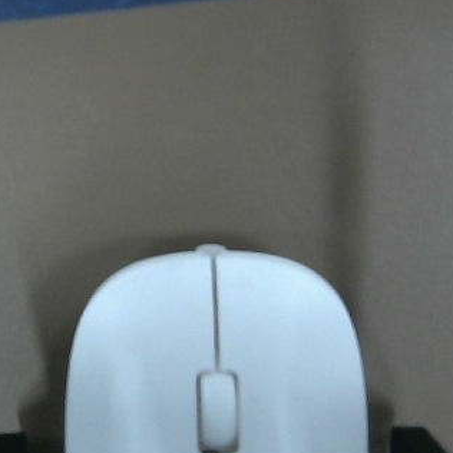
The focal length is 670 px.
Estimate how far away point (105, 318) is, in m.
0.125
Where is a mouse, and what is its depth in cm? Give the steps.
Position in the image: (215, 403)
Edges: (66, 399), (366, 399)
Span in pixels = 366 − 66 = 300 px
Actual span ≈ 5.7 cm
Distance from the camera = focal length × actual span / span in pixels = 670 × 5.7 / 300 = 12.7 cm
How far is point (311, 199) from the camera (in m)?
0.134
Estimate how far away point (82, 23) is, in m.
0.125
